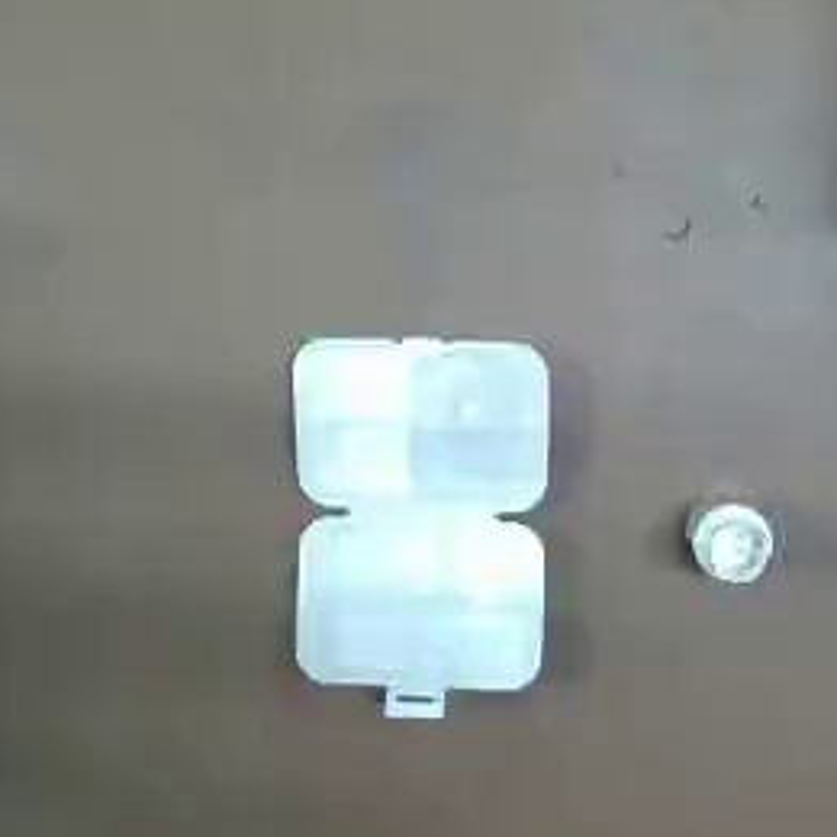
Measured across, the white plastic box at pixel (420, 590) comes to 9.4 cm.
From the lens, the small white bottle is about 52.3 cm away.
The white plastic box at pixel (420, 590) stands 2.5 cm high.
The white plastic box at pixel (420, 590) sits 56.1 cm from the camera.
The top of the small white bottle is 4.8 cm above the table.
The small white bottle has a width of 3.6 cm.
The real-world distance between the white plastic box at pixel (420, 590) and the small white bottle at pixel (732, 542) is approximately 14.1 cm.
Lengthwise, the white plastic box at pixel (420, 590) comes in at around 16.2 cm.
